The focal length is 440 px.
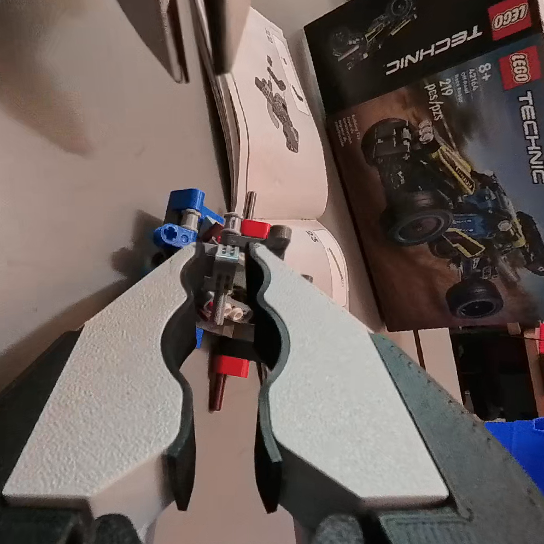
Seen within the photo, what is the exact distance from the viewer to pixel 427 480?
6.8cm

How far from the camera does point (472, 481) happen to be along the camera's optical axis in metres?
0.068

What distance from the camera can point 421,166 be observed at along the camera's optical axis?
337 mm

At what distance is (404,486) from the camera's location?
0.066 meters

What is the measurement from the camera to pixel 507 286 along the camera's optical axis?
34.5cm

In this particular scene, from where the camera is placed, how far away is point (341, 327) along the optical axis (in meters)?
0.098

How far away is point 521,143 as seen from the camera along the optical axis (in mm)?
308

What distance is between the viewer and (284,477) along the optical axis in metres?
0.070

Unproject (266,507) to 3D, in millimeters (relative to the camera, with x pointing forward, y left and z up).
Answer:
(210, 4, -114)

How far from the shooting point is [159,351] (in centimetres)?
8.6

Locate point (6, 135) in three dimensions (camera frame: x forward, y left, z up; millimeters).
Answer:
(129, 82, 42)
